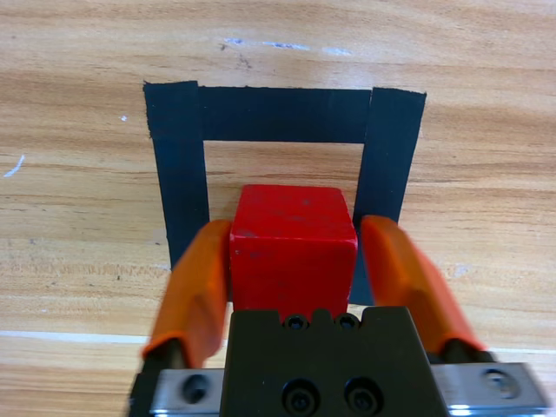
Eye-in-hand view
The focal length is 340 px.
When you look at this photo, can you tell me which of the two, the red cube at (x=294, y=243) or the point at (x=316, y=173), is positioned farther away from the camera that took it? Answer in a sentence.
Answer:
In this photo, of the red cube at (x=294, y=243) and the point at (x=316, y=173), the more distant one is the point at (x=316, y=173).
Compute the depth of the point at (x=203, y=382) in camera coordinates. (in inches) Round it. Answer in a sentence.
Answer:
The z-distance from the camera to the point at (x=203, y=382) is 3 in.
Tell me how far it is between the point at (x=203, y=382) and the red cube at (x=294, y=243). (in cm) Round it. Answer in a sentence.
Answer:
As the crow flies, the point at (x=203, y=382) to the red cube at (x=294, y=243) is 5 cm.
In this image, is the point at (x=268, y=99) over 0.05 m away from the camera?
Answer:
yes
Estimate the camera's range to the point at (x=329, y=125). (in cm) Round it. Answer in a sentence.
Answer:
Measured from the camera, the point at (x=329, y=125) is 13 cm away.
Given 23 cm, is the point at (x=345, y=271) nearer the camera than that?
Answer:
yes
